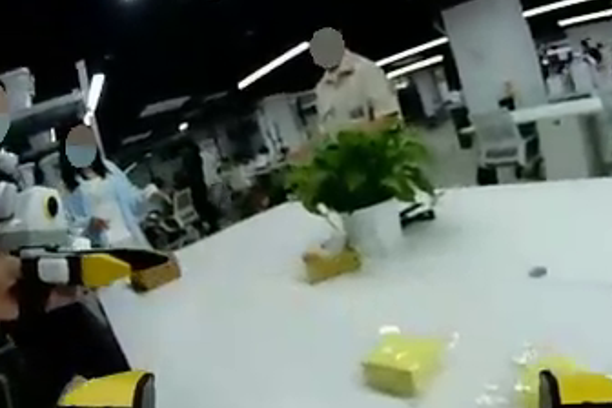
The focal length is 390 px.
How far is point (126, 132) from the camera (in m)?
5.340
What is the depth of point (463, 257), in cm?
79.9
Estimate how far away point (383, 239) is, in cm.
95.0
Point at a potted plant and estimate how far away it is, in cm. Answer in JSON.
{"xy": [361, 173], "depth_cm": 88.1}
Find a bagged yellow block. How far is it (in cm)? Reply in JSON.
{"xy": [401, 365], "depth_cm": 44.6}
